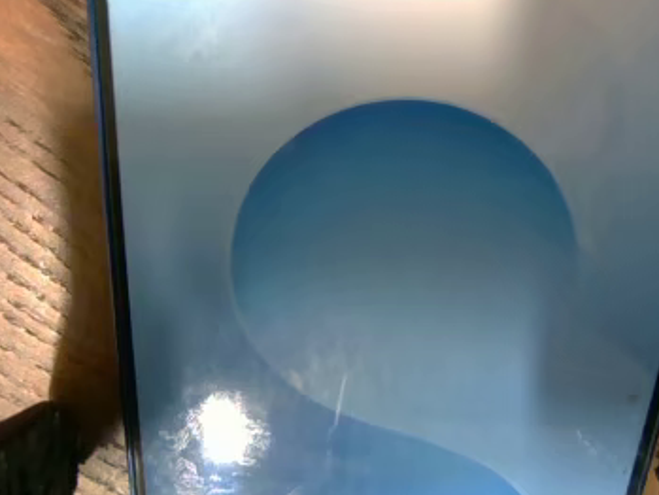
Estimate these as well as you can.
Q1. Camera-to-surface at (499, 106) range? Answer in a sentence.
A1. Its depth is about 2.9 in.

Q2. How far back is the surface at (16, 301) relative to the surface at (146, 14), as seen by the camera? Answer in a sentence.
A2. Depth difference is 0.8 in.

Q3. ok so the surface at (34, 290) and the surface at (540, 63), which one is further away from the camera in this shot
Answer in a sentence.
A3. I'd go with the surface at (34, 290).

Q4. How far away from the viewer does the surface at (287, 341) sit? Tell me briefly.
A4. 3.5 in, roughly.

